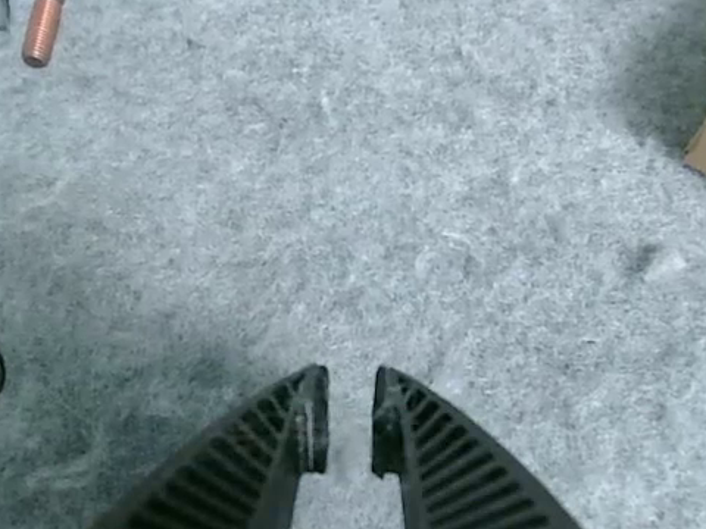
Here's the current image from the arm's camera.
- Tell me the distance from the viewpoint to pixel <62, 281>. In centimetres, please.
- around 22.0 cm
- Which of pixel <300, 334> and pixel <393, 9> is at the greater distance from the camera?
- pixel <393, 9>
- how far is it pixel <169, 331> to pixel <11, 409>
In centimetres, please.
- around 5.0 cm
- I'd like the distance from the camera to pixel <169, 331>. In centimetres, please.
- around 21.0 cm
